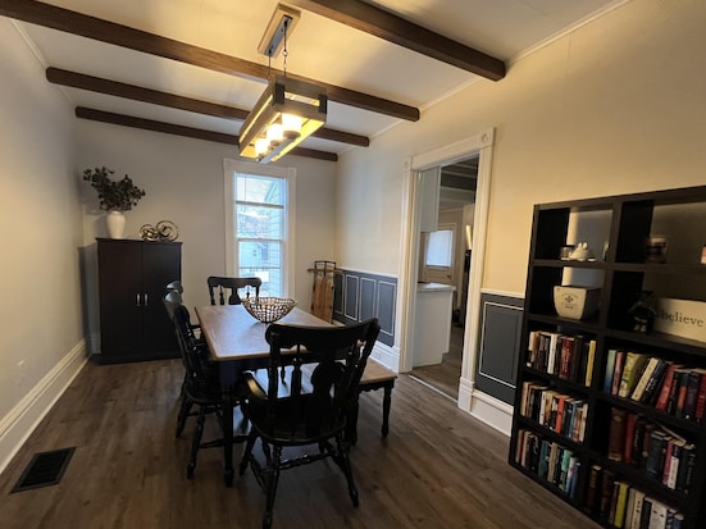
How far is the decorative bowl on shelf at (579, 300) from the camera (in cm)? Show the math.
Edge pixels: (553, 302), (599, 302)
True size: about 25.2 cm
Apparent size = 599 - 553 = 46 px
Focal length: about 340 px
Distance = focal length * true size / apparent size = 340 * 25.2 / 46 = 186.3 cm
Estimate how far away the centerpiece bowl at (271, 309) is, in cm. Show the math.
Edge pixels: (241, 304), (295, 304)
True size: about 38.6 cm
Apparent size = 295 - 241 = 54 px
Distance = focal length * true size / apparent size = 340 * 38.6 / 54 = 243.0 cm
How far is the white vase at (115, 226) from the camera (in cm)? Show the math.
Edge pixels: (115, 210), (115, 239)
True size: about 30.7 cm
Apparent size = 239 - 210 = 29 px
Distance = focal length * true size / apparent size = 340 * 30.7 / 29 = 359.9 cm
